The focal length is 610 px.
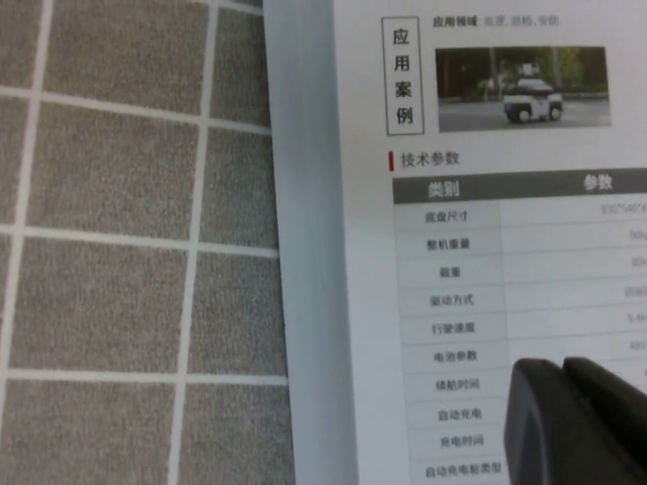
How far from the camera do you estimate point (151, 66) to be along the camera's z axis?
199 mm

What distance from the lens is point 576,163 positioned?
18.2cm

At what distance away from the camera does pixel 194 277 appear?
193mm

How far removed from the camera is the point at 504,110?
0.181 m

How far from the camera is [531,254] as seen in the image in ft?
0.585

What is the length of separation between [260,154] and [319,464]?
10.1cm

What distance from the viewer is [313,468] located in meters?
0.188

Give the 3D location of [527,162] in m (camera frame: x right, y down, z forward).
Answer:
(0.061, -0.026, 0.180)

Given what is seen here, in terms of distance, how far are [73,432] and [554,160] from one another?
0.529 feet

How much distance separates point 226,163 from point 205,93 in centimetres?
2.4

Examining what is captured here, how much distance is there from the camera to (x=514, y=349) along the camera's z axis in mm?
176

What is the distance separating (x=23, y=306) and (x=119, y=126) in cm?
6.2

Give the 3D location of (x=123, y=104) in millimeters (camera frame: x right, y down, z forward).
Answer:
(-62, -47, 195)

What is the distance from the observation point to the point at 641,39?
0.619ft

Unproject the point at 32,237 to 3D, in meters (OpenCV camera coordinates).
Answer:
(-0.085, -0.004, 0.182)

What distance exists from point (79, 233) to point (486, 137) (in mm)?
125

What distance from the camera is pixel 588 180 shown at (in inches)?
7.18

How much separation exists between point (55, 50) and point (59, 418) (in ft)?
0.369
